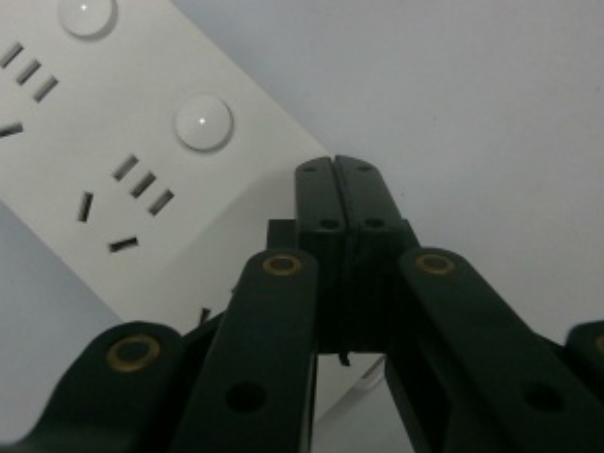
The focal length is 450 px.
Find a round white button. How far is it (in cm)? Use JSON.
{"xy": [87, 5], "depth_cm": 11.7}
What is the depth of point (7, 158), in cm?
11.7
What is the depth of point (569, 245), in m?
0.144
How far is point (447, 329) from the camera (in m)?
0.060
